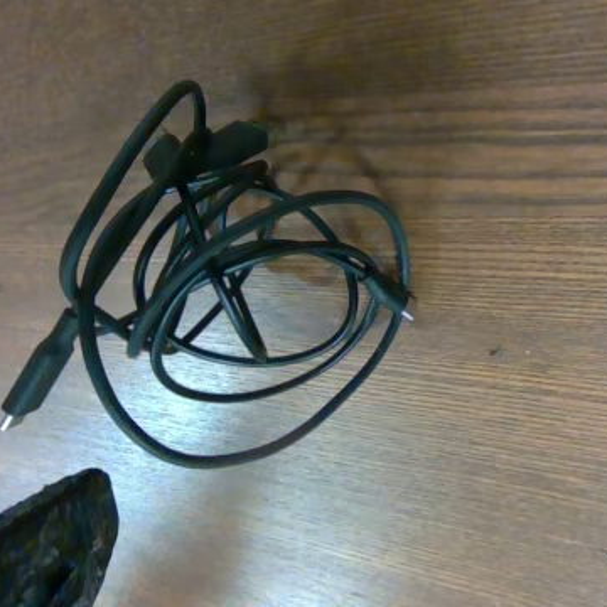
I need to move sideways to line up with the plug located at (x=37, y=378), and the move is 10.1 cm left.
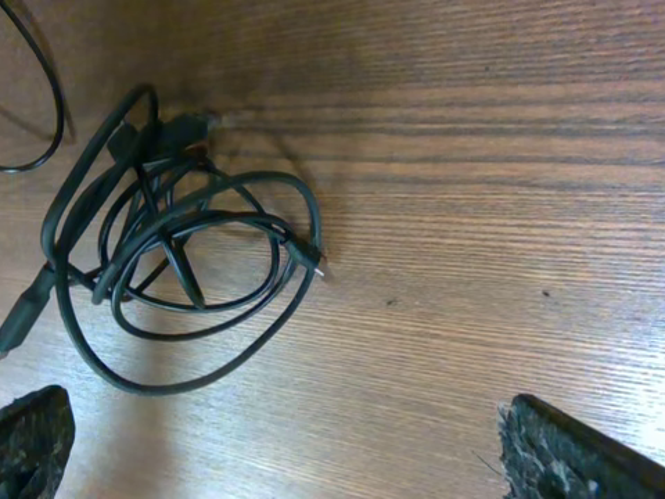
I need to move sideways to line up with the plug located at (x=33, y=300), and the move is 9.4 cm left.
